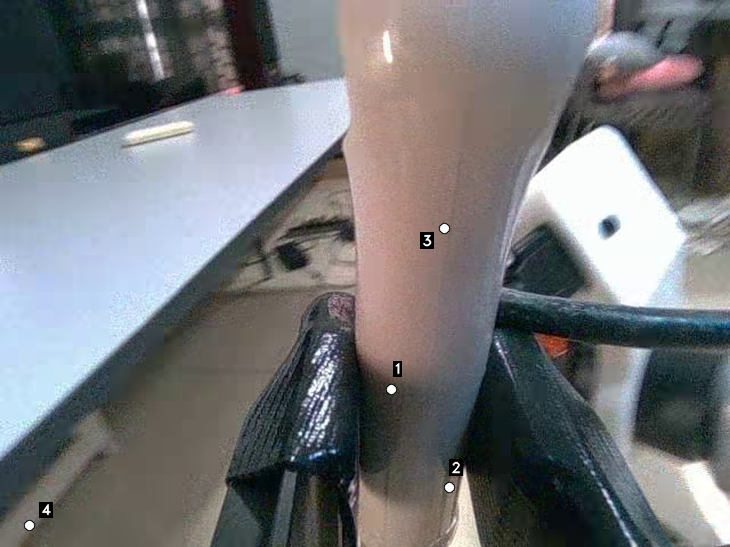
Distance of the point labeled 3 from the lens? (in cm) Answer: 5.4cm.
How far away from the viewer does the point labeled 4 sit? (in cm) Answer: 82.2cm.
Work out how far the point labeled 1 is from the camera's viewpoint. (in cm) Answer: 6.6cm.
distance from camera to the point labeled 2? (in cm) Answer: 8.1cm.
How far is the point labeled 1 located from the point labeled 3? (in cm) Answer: 2.6cm.
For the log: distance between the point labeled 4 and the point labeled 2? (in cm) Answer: 104.6cm.
